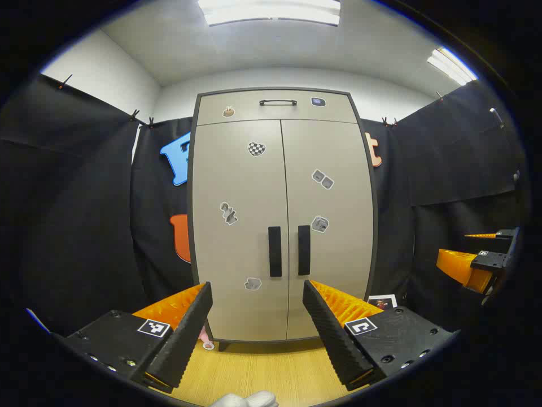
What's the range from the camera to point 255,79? 131.8 centimetres
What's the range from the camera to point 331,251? 46.6 centimetres
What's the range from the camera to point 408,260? 71.5 centimetres
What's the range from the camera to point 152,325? 5.7 centimetres
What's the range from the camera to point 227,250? 44.1 centimetres
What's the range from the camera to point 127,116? 72.6 centimetres
